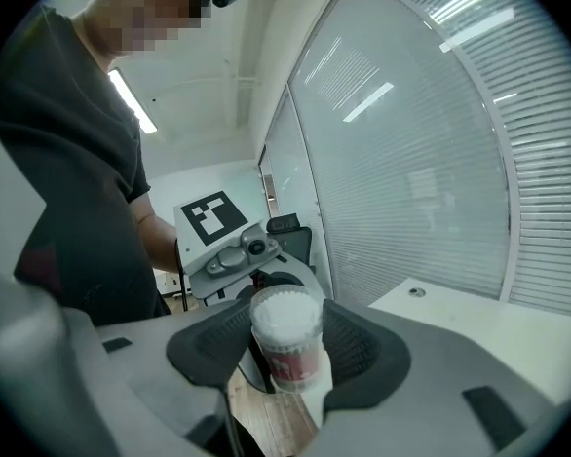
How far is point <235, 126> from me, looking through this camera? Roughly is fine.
2.69 metres
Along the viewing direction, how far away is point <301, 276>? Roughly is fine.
0.15 metres
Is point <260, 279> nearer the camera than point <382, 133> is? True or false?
true
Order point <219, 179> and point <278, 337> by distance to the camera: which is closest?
point <278, 337>
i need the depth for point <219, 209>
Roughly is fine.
0.15 metres
